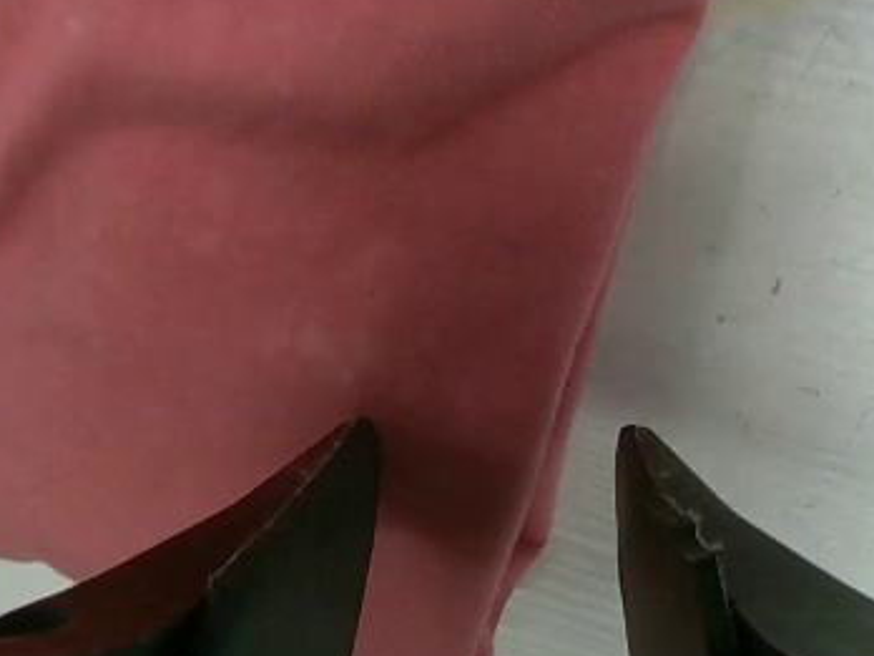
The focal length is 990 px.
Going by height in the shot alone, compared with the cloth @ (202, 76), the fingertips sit lower.
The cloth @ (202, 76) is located 6.9 centimeters from the end effector's fingertips.
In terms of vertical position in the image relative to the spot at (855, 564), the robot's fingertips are further up.
